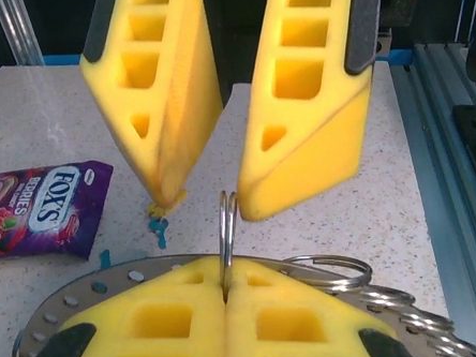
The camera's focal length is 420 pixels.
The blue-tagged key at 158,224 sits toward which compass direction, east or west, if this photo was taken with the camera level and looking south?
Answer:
East
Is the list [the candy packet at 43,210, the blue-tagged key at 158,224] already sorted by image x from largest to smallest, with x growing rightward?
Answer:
No
